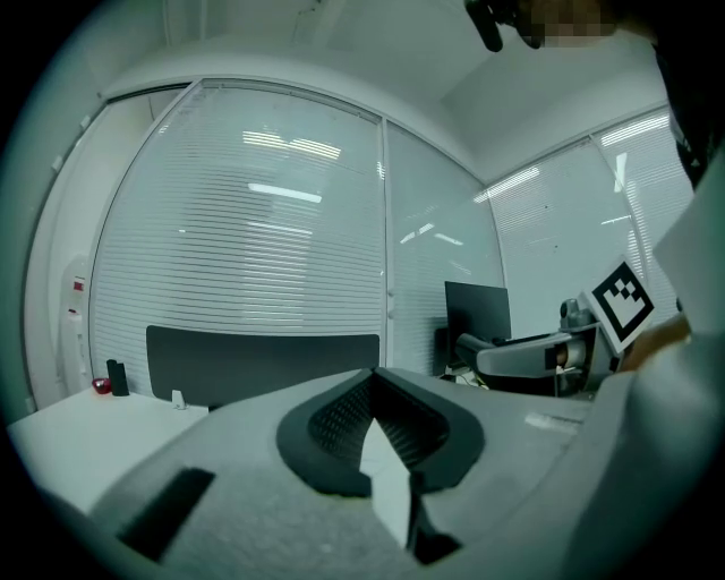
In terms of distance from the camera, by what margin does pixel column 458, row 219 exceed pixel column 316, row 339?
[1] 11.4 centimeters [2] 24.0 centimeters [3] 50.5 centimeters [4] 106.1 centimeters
3
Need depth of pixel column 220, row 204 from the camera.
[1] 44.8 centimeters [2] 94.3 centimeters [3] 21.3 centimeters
1
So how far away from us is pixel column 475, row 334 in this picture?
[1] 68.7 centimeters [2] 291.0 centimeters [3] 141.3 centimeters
1
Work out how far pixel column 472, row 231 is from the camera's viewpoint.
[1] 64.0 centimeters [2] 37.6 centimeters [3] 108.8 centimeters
3
